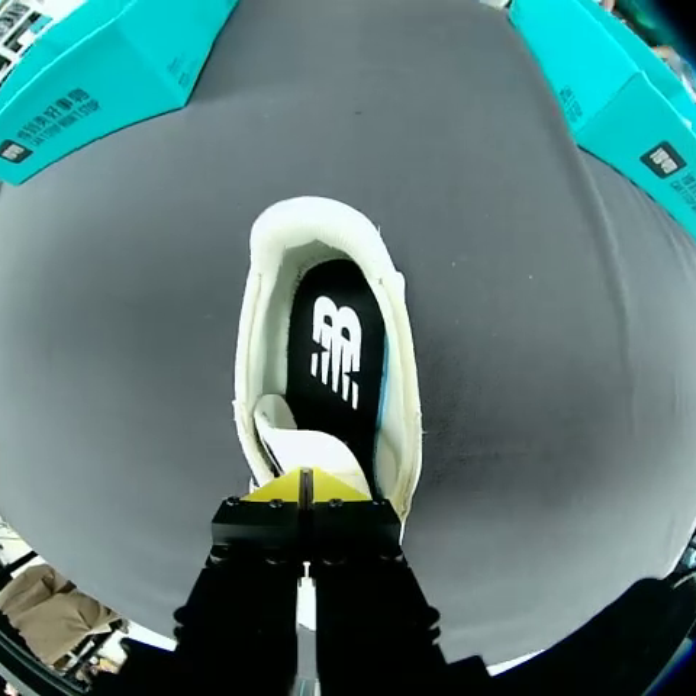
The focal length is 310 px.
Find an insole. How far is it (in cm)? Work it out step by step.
Position in the image: (335, 355)
Edge pixels: (287, 370), (381, 376)
Apparent size = √((381 - 287)² + (376 - 370)²) = 94 px
Physical size ≈ 5.4 cm
Distance = focal length × physical size / apparent size = 310 × 5.4 / 94 = 17.8 cm
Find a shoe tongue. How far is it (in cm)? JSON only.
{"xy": [322, 453], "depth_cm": 12.0}
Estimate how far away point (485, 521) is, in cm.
19.7
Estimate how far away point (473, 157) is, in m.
0.182
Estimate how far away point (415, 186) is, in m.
0.191
